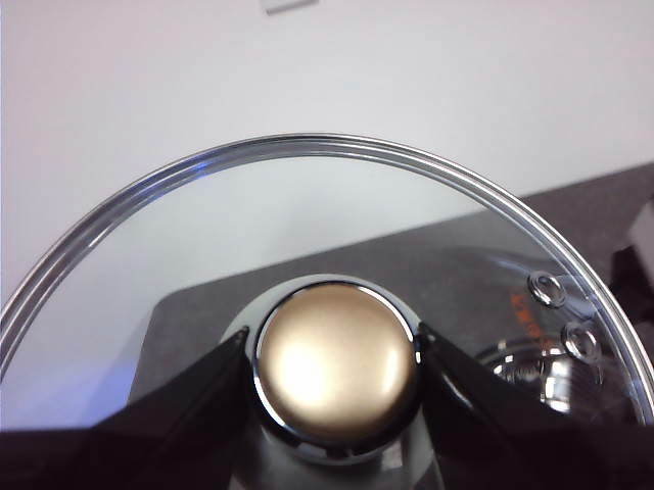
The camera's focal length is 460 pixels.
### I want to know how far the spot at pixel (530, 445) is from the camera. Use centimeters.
6.9 cm

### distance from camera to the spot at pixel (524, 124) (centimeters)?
88.6 cm

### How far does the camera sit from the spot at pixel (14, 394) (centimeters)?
20.9 cm

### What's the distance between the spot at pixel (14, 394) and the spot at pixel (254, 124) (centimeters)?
65.7 cm

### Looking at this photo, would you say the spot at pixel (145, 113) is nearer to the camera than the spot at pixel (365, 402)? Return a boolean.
false

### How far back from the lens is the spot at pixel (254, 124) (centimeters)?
80.4 cm

